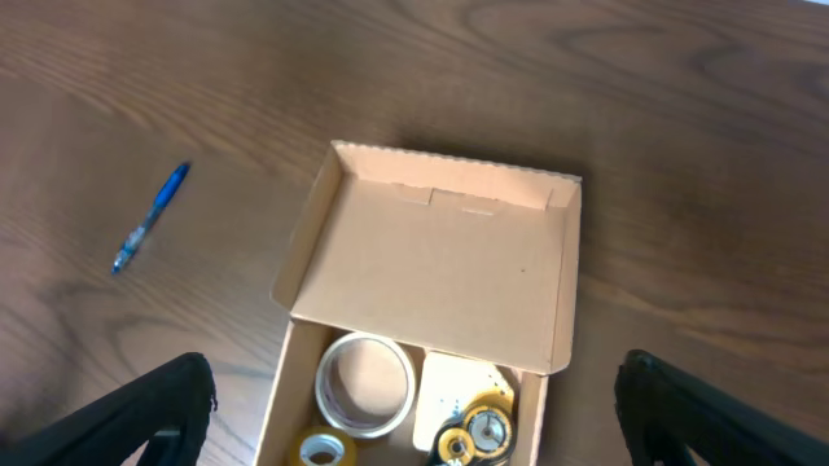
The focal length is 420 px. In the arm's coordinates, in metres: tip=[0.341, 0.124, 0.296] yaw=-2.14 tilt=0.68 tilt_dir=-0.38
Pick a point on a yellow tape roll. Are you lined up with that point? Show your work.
Yellow tape roll: pixel (324, 445)
Where the gripper would land if lowered straight down: (455, 350)
Offset right in the picture: about -0.112 m
Offset up in the picture: about -0.080 m
Picture right, in the arm's axes = (cos(yaw), sin(yaw)) = (cos(-2.14), sin(-2.14)) = (-0.539, -0.842)
Picture up, in the arm's axes = (-sin(yaw), cos(yaw)) = (0.842, -0.539)
Move = offset right * picture right + offset up * picture up = -0.112 * (-0.539, -0.842) + (-0.080) * (0.842, -0.539) = (-0.007, 0.137) m
Goal = tip + move = (0.341, 0.124) + (-0.007, 0.137) = (0.334, 0.261) m
Length of the move = sqrt((-0.007)^2 + 0.137^2) = 0.137 m
Lined up (within 0.02 m)? 0.137 >= 0.02, so no
